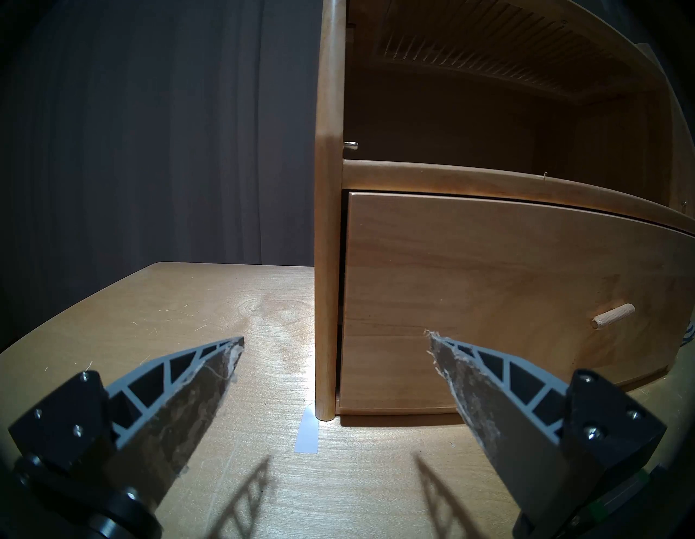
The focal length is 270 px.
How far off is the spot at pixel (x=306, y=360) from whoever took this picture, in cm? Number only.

25.0

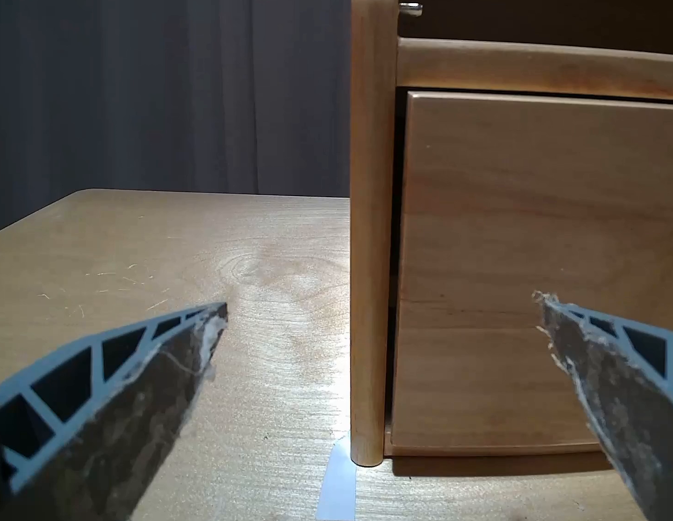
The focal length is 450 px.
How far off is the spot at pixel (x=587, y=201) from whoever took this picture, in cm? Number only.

13.3

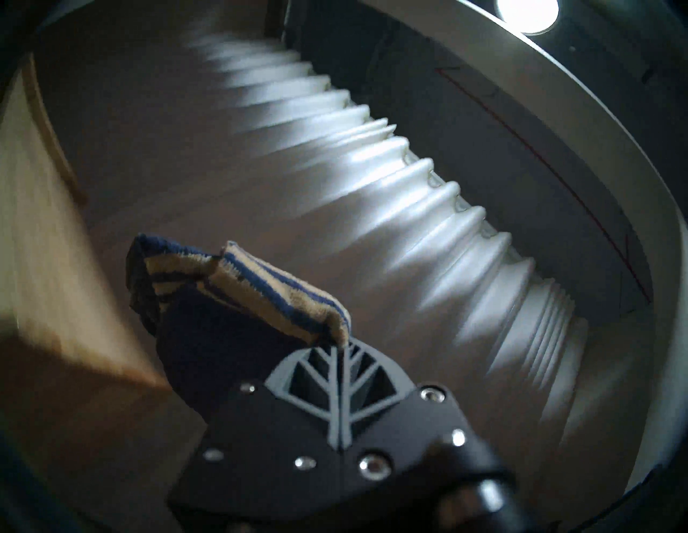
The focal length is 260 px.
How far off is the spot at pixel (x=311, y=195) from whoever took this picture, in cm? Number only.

127.2

